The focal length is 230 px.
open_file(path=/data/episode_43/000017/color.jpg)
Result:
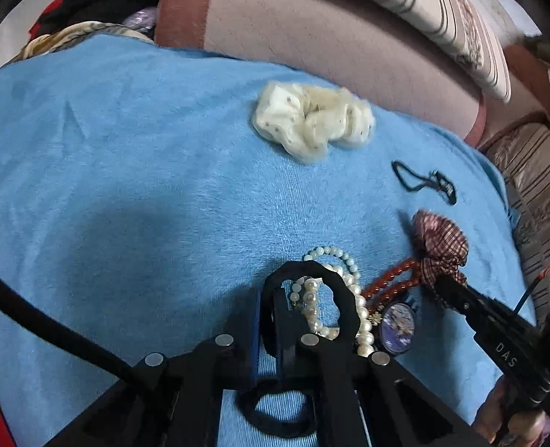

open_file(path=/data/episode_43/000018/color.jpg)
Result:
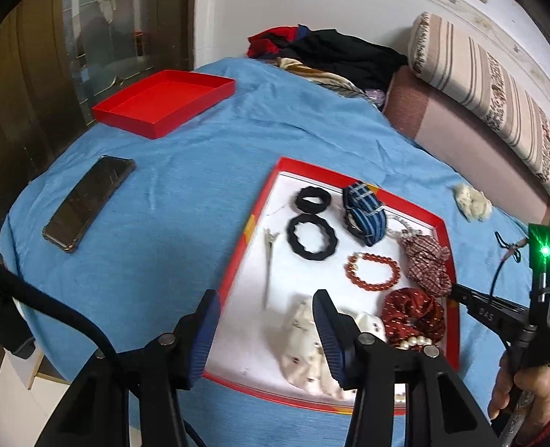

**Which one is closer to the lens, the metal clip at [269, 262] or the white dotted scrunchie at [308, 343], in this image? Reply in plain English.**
The nearer one is the white dotted scrunchie.

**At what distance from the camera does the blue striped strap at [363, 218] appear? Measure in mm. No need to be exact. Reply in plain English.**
The blue striped strap at [363, 218] sits about 227 mm away.

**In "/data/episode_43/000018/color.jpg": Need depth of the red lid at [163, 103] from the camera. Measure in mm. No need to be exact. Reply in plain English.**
I'd say 394 mm.

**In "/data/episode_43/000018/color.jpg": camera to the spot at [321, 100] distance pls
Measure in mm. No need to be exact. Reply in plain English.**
Maybe 463 mm.

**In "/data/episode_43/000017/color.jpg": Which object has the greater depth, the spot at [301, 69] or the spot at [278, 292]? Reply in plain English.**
The spot at [301, 69] lies farther out.

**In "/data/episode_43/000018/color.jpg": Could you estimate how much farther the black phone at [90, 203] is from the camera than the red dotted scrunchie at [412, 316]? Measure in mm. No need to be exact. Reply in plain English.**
35 mm, approximately.

